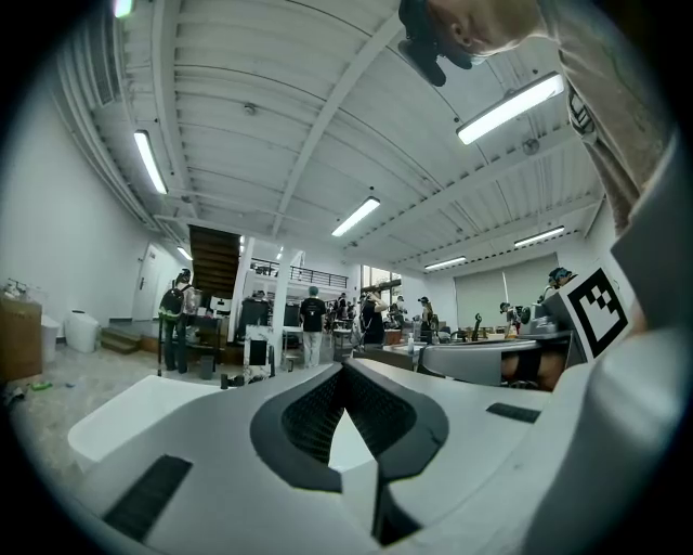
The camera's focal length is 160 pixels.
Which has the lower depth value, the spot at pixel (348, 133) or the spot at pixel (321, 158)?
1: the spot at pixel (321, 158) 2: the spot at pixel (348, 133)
2

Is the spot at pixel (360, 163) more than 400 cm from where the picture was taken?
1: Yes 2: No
2

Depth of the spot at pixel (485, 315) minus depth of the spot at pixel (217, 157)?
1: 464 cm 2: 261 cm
2

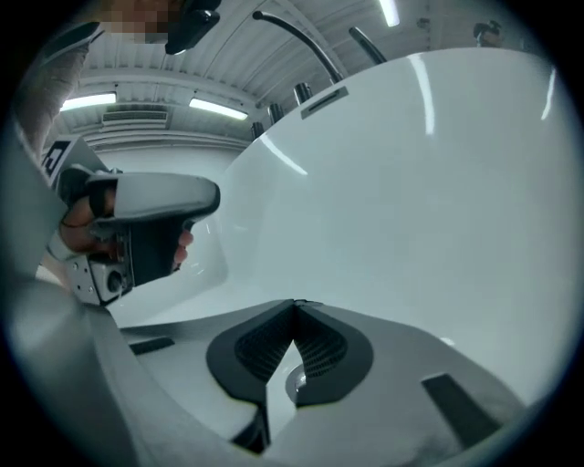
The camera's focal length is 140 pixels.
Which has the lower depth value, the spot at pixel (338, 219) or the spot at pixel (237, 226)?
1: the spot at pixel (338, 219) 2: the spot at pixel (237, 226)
1

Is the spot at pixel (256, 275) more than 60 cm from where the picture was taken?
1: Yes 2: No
2

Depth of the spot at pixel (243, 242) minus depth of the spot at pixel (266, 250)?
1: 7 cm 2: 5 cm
1

